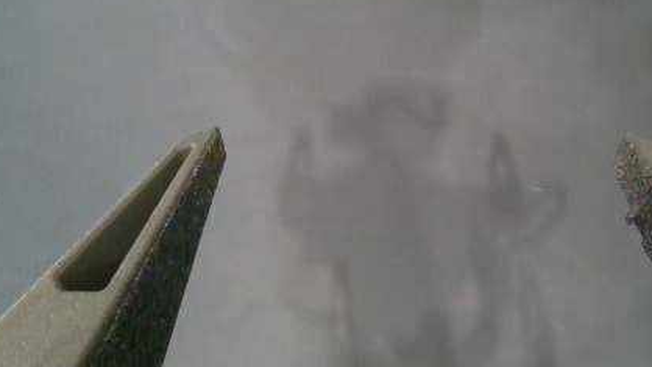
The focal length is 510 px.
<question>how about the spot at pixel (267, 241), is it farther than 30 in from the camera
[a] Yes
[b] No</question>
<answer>b</answer>
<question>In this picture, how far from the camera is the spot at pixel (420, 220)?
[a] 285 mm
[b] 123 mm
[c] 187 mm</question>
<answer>a</answer>
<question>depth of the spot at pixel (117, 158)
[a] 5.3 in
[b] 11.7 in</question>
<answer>b</answer>
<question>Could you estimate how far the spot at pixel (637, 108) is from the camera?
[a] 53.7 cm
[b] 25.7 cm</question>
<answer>b</answer>
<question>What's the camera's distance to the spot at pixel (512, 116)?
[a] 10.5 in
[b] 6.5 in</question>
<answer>a</answer>
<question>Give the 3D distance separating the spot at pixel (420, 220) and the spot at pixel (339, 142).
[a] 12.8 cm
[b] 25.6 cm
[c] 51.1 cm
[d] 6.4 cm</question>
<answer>d</answer>
